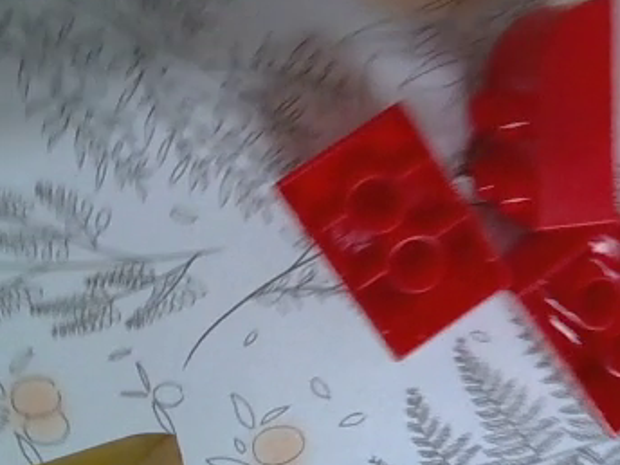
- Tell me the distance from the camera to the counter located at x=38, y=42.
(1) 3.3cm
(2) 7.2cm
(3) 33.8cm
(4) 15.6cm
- 4
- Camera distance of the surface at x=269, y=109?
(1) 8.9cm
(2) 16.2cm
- 2
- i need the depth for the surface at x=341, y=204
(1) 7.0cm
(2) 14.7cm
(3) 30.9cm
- 2
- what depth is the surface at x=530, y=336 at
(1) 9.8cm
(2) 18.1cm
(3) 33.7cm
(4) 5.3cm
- 2
